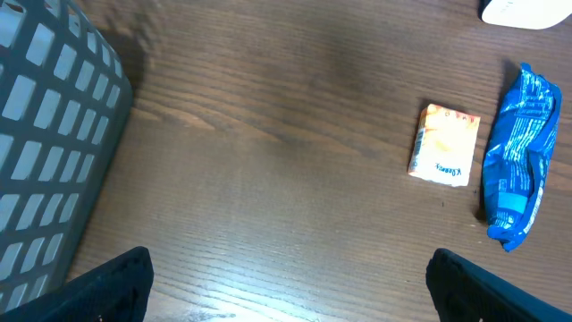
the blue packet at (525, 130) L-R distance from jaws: Right 24.7 centimetres
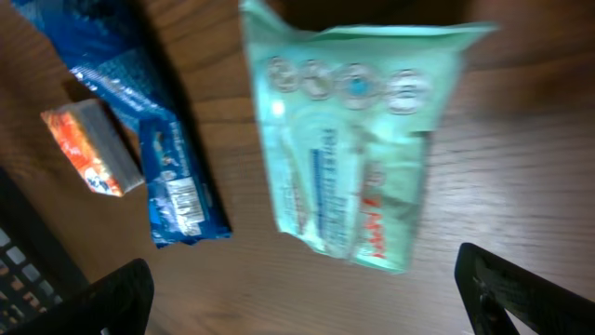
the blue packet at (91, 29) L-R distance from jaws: Left 10.1 centimetres
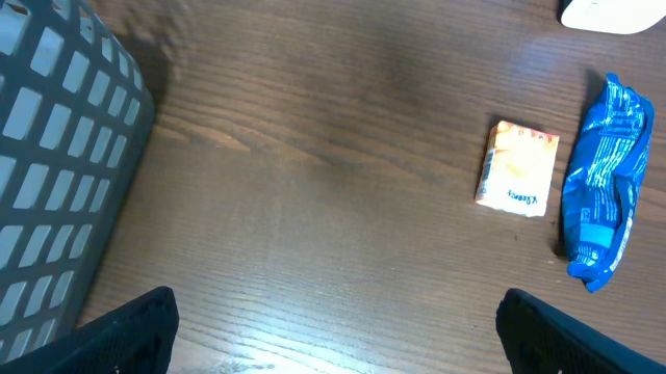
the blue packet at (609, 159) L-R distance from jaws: Right 24.6 centimetres
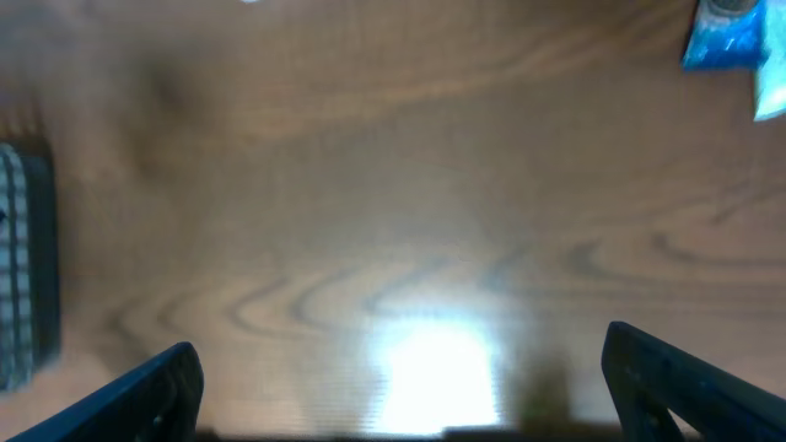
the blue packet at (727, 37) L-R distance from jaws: Right 29.7 centimetres
